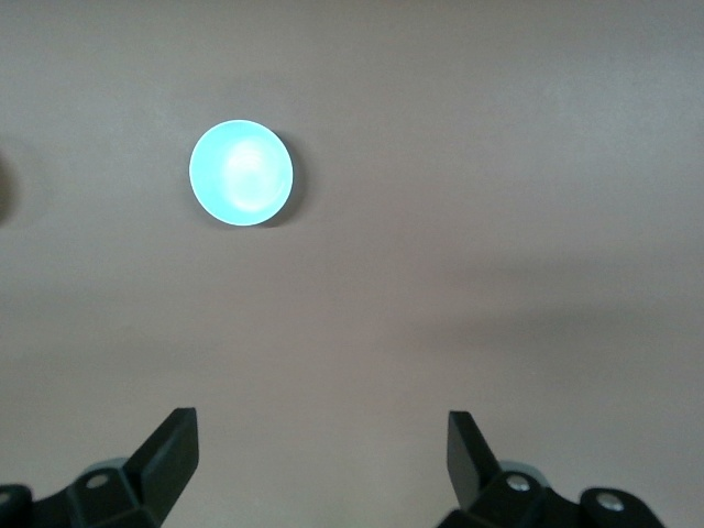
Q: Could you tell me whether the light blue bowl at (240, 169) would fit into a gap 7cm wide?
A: No.
